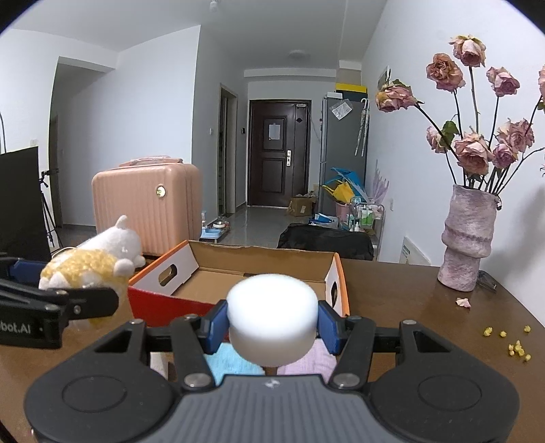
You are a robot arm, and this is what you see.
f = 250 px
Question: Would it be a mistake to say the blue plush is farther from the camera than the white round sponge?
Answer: no

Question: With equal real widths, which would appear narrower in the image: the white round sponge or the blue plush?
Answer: the blue plush

